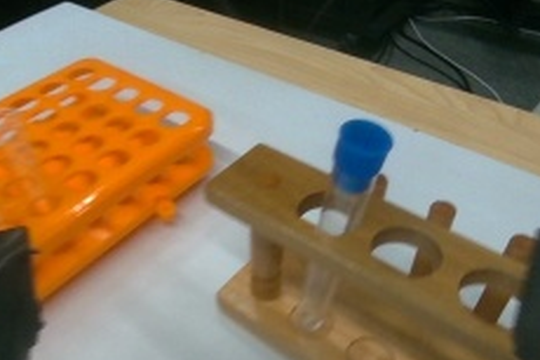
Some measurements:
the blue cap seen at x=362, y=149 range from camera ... 15 centimeters.
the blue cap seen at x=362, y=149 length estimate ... 2 centimeters.
